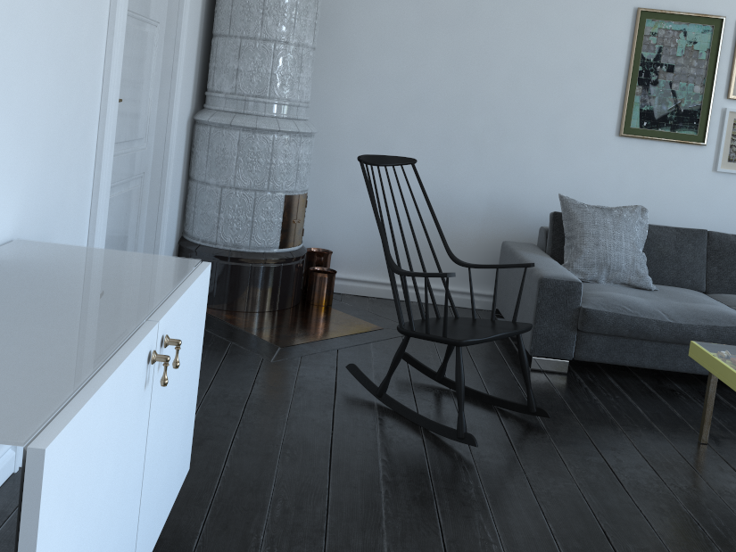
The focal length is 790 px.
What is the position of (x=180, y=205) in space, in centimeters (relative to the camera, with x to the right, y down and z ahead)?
(-106, -40, 444)

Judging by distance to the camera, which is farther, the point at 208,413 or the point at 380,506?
the point at 208,413

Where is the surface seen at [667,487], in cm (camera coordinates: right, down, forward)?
(107, 75, 295)

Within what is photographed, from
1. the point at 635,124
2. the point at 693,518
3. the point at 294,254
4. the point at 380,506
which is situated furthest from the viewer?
the point at 635,124

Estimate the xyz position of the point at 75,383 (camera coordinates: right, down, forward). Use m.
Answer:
(-2.99, 1.09, 8.26)

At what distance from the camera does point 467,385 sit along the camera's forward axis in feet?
12.2

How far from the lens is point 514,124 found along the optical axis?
490 cm

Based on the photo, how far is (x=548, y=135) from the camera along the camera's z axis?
4.92 m

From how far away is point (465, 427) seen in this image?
3030 millimetres

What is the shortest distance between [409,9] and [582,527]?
3269 mm

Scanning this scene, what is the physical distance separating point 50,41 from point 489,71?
315 centimetres

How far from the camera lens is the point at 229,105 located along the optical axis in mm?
4257

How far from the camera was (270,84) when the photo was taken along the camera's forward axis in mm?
4229

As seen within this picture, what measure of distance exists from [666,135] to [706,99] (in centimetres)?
33

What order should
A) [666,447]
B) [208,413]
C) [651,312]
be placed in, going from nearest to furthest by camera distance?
[208,413]
[666,447]
[651,312]

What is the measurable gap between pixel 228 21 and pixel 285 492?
268cm

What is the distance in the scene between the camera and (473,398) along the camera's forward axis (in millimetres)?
3568

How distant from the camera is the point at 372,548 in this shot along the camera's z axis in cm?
233

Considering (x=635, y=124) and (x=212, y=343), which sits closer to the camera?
(x=212, y=343)

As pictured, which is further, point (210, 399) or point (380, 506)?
point (210, 399)

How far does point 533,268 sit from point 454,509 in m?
1.81

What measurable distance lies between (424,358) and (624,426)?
1017mm

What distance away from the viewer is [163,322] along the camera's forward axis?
5.61 feet
